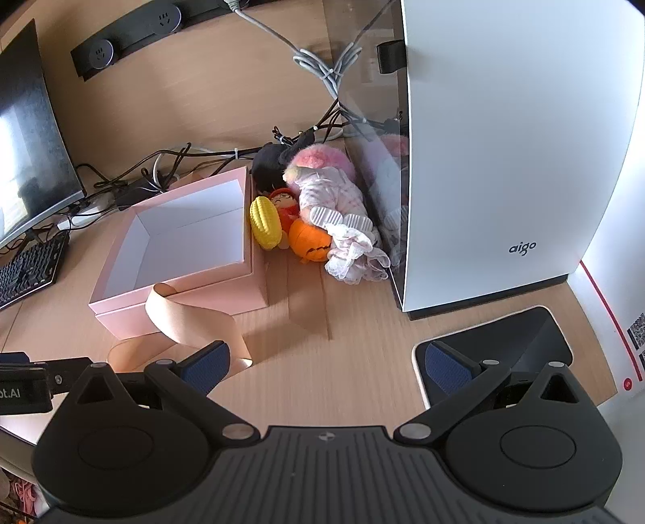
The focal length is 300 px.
sensor-to-small red-clad doll at pixel (284, 203) distance: 34.9 cm
closest to lens, the white computer case at pixel (503, 141) or the orange pumpkin at pixel (310, 239): The white computer case
the pink-haired doll at pixel (326, 189) depth estimate: 30.8 cm
camera distance the black plush at pixel (267, 161) minus the empty pink box at pixel (225, 287): 12.5 cm
nearer to lens (point (313, 32) / the dark phone at pixel (503, 338)): The dark phone at pixel (503, 338)
the yellow corn at pixel (264, 224) camera range: 28.7 cm
